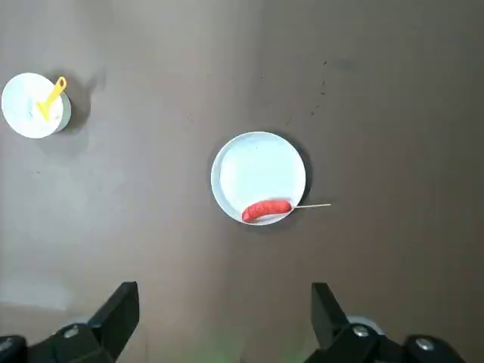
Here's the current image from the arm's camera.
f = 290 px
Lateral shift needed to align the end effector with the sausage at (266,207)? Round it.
Right by 5 cm
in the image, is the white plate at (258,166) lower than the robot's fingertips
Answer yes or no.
No
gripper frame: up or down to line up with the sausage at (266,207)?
Down
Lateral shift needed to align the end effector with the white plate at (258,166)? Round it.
Right by 4 cm
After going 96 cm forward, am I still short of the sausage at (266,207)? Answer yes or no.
No
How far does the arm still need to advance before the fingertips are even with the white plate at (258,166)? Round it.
Roughly 43 cm
